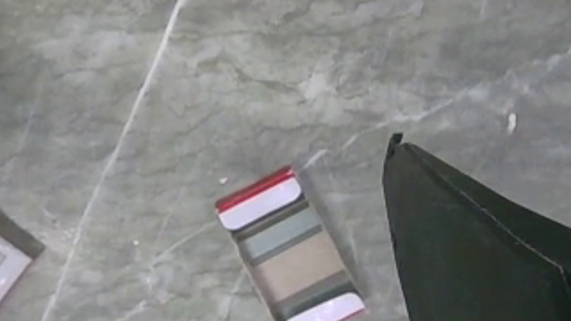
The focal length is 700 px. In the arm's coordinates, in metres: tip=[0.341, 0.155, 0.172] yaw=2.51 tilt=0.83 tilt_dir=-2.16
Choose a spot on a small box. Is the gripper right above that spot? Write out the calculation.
Small box: pixel (304, 282)
Where the gripper would land: (214, 93)
Offset right in the image ≈ 0.039 m
Offset up in the image ≈ -0.083 m
Image right, in the arm's axes = (cos(yaw), sin(yaw)) = (cos(2.51), sin(2.51)) = (-0.807, 0.590)
Image up, in the arm's axes = (-sin(yaw), cos(yaw)) = (-0.590, -0.807)
Move = offset right * image right + offset up * image up = 0.039 * (-0.807, 0.590) + (-0.083) * (-0.590, -0.807) = (0.017, 0.090) m
New position = tip + move = (0.341, 0.155) + (0.017, 0.090) = (0.358, 0.245) m
Length of the move = sqrt(0.017^2 + 0.090^2) = 0.092 m
Lined up (within 0.02 m)? 0.092 >= 0.02, so no
